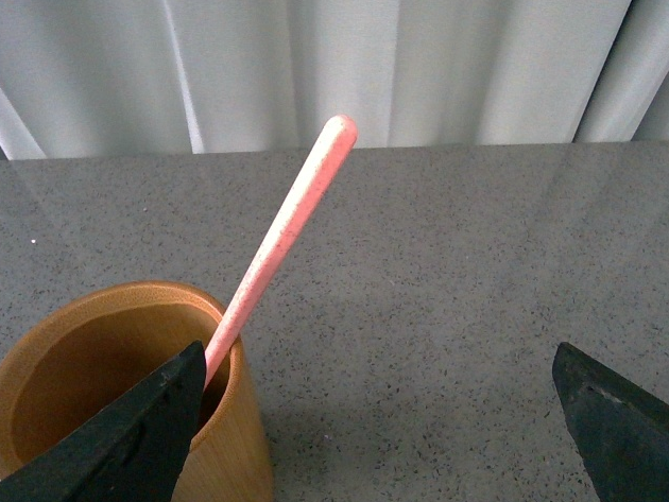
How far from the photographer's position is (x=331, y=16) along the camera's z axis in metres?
0.40

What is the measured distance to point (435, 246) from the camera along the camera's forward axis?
381 millimetres

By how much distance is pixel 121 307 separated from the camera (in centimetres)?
16.3

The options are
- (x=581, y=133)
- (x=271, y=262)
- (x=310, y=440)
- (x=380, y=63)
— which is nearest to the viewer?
(x=271, y=262)

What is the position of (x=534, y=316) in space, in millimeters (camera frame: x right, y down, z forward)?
(155, 51, 325)

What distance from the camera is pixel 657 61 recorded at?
1.461 feet

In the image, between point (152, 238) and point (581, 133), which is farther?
point (581, 133)

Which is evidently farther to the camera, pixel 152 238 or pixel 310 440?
pixel 152 238

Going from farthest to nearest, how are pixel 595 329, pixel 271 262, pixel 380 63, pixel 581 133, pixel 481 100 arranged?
pixel 581 133 > pixel 481 100 > pixel 380 63 > pixel 595 329 > pixel 271 262

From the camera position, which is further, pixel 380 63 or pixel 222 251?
pixel 380 63

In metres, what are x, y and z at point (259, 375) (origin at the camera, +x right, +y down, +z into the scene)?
(-0.051, 0.084, 0.285)

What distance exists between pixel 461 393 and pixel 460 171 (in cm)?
27.1

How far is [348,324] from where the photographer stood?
1.040 feet

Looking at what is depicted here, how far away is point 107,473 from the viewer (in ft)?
0.21

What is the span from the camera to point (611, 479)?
81 mm

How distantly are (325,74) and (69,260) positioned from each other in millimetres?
304

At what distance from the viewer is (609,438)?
8.1 cm

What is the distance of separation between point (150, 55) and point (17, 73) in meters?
0.12

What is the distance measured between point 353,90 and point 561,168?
253 mm

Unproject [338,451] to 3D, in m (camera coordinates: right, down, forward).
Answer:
(0.002, 0.121, 0.251)

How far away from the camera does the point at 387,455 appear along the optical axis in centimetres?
24.9

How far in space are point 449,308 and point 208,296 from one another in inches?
8.71

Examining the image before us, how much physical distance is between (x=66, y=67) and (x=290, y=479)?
439mm
